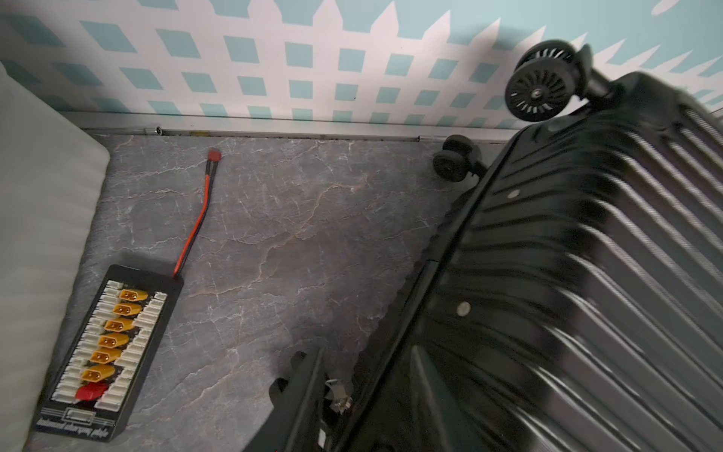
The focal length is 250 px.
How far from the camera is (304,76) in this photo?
1.012 feet

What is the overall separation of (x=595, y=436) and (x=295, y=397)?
13.7 cm

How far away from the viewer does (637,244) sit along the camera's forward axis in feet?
0.476

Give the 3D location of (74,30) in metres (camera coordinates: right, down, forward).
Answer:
(-0.270, -0.166, 0.235)

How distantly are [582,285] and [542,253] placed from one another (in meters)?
0.024

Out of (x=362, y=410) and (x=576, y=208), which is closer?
(x=576, y=208)

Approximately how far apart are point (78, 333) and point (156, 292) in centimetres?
7.0

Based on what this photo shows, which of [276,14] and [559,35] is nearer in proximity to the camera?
[276,14]

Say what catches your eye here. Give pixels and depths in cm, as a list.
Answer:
- red-black lead (200,219): 29.9 cm
- charging board (113,344): 24.5 cm

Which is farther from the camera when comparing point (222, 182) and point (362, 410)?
point (222, 182)

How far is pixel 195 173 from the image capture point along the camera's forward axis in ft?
1.031

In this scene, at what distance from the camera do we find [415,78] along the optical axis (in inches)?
13.05

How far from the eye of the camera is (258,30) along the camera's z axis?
0.829 ft

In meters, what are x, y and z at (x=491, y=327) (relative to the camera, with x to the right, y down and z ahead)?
(0.071, 0.056, 0.140)

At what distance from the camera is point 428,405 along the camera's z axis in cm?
6.8

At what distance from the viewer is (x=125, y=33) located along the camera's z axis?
24.2cm

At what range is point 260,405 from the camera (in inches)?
10.90

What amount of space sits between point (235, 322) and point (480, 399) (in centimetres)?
26.4
